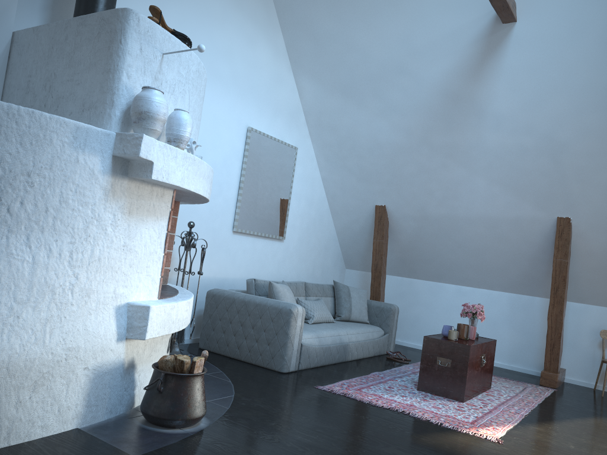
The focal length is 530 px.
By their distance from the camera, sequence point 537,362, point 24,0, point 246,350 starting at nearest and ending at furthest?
1. point 24,0
2. point 246,350
3. point 537,362

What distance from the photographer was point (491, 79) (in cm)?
532

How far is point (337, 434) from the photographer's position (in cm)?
324

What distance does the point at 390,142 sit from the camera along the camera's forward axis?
6.36 metres

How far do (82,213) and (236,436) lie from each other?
1492 mm

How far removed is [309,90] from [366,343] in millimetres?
3151

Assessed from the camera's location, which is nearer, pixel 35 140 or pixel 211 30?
pixel 35 140

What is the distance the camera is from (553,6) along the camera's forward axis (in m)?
4.68

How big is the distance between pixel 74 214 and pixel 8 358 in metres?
0.76

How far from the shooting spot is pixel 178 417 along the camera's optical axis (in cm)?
293

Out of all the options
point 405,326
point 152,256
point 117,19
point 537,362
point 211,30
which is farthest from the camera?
point 405,326

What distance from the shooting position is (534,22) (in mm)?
4829

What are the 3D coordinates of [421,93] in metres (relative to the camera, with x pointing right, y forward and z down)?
(1.30, 5.80, -1.48)

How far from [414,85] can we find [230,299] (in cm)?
305

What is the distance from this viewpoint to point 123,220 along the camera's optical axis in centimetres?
300

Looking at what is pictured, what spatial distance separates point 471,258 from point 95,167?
5.13 meters

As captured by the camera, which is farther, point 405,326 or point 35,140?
point 405,326

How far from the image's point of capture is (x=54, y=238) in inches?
105

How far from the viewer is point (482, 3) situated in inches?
195

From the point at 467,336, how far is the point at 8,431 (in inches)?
150

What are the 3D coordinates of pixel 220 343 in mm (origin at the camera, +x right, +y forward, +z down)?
(-804, 5074, 1119)

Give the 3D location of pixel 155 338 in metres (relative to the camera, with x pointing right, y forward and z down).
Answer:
(-0.96, 3.40, 0.72)

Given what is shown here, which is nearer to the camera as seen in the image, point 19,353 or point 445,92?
point 19,353
